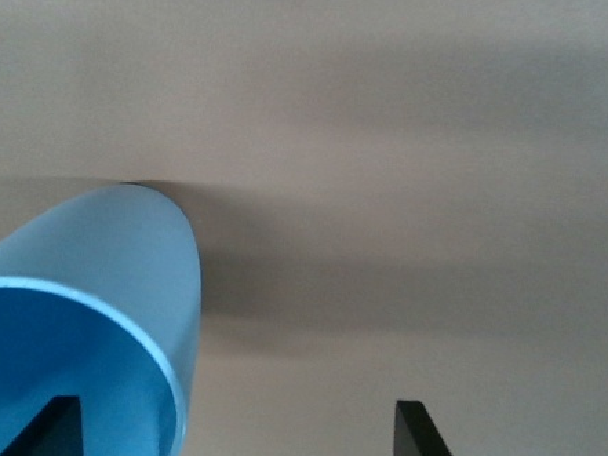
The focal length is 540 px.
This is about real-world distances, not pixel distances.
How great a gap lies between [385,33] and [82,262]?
13.4cm

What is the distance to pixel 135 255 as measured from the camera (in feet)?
0.51

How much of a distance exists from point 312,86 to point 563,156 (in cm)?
10.5

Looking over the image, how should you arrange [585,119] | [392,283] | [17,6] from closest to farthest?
[17,6]
[585,119]
[392,283]

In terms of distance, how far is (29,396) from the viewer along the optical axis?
17.6 centimetres

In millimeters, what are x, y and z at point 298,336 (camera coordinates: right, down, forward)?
(-3, 51, 251)

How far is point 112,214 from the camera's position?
0.18 meters

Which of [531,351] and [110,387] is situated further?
[531,351]

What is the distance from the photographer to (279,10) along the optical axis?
0.634 ft

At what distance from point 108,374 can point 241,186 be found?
0.09 meters

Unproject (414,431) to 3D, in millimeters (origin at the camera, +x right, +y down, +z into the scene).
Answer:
(26, 49, 131)

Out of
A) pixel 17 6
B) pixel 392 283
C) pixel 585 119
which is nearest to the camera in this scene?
pixel 17 6

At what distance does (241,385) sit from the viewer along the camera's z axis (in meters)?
0.26

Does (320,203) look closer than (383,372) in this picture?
Yes

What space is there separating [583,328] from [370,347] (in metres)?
0.10

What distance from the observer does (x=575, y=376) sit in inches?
10.35

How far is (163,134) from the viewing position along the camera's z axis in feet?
0.69

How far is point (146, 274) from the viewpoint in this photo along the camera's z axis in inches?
5.90

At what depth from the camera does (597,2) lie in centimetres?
19.5

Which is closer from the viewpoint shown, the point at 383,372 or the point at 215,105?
the point at 215,105

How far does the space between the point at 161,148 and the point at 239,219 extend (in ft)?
0.14

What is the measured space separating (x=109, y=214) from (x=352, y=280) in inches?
4.37

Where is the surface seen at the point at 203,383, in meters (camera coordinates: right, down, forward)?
(-0.050, 0.076, 0.261)
